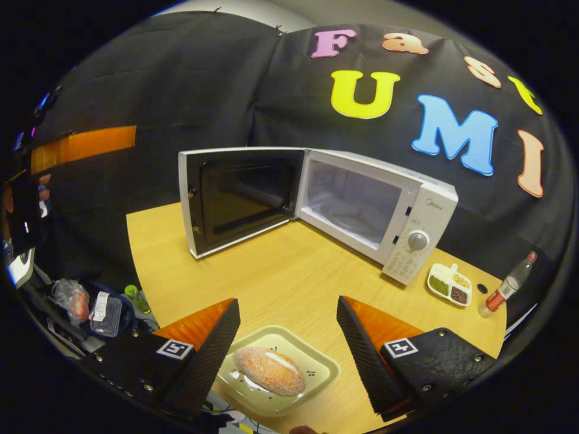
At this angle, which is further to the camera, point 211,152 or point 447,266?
point 447,266

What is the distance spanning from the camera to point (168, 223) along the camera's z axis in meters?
0.468

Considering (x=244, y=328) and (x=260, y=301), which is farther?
(x=260, y=301)

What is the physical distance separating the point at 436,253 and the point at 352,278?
37.1cm

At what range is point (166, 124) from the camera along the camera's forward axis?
75.6 centimetres

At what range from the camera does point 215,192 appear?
1.126 feet

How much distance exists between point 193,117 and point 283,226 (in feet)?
2.948

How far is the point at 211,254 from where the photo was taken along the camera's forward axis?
1.283 ft

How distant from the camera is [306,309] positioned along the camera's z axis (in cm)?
29.1

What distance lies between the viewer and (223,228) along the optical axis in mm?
397

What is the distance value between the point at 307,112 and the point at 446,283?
38.43 inches

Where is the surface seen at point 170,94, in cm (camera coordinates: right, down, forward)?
(-62.1, -73.7, 66.8)

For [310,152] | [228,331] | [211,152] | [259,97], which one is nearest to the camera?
[228,331]

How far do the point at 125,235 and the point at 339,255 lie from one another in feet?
3.944

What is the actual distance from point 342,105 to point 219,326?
94.6 cm

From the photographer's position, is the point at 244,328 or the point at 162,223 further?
the point at 162,223

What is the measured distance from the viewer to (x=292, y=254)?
1.418 ft

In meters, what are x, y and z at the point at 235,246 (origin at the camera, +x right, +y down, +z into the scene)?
(-0.125, 0.078, 0.429)

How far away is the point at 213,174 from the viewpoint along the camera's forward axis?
0.320 metres

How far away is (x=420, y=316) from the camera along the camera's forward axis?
268 millimetres

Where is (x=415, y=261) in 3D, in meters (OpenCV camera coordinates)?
(0.258, 0.101, 0.325)

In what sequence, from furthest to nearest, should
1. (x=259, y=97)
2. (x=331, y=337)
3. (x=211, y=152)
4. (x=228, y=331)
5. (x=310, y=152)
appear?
(x=259, y=97) → (x=310, y=152) → (x=211, y=152) → (x=331, y=337) → (x=228, y=331)

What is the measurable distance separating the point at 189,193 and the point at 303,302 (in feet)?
0.951
